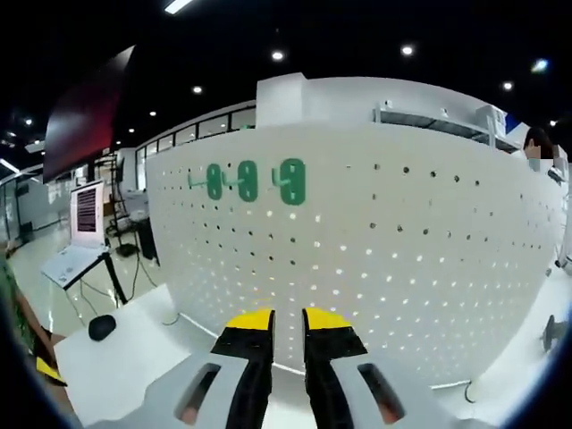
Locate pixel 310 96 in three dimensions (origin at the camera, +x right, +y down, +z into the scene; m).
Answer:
(0.313, -1.809, 2.310)

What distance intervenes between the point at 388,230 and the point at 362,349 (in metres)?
0.116

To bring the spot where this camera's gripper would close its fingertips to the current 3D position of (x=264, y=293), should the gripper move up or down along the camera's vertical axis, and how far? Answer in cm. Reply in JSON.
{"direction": "down", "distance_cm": 3.7}

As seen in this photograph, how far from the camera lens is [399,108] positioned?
187.2cm

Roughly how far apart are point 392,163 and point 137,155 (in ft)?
23.071

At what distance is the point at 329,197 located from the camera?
0.544 ft

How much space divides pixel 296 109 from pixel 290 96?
237 millimetres

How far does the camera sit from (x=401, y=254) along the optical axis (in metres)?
0.150

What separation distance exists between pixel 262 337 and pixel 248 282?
0.559 ft

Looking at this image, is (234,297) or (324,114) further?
(324,114)

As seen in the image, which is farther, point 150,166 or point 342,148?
point 150,166

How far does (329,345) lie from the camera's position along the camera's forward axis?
0.067 meters

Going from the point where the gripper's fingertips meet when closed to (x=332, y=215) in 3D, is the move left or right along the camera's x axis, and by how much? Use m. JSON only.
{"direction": "right", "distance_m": 0.029}

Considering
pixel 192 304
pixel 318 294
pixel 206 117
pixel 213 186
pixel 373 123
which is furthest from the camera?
pixel 206 117

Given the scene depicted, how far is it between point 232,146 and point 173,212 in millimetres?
163

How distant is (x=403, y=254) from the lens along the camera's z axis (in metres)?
0.150

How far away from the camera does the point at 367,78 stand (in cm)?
192.4

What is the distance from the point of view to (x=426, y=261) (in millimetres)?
141

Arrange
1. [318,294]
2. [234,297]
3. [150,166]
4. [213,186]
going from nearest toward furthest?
[318,294], [213,186], [234,297], [150,166]

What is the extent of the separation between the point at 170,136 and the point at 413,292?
5849 millimetres

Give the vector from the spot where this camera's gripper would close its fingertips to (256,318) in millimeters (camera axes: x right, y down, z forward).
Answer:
(-28, -4, -39)

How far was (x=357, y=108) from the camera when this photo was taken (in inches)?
83.00

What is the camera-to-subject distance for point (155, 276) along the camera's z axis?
179.0cm

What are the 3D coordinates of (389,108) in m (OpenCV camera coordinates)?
(1.015, -1.144, 1.470)

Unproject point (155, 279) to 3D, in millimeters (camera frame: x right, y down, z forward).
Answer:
(-1571, 681, 1738)

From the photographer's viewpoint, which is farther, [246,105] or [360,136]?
[246,105]

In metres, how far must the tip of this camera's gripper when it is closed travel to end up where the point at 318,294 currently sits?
0.075
